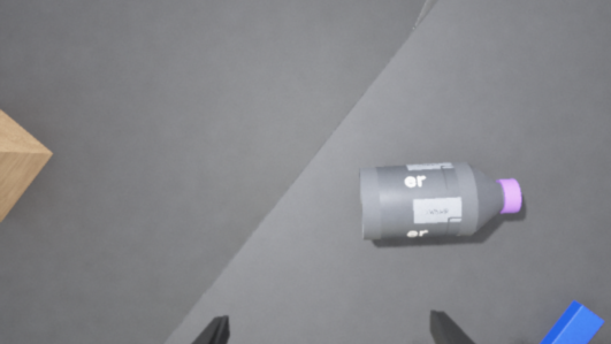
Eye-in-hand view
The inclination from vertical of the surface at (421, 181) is 54 deg.
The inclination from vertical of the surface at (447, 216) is 68 deg.
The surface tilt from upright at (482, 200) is 55 deg.
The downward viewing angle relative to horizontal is 84 deg.
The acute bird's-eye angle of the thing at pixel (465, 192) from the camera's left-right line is 3 deg.
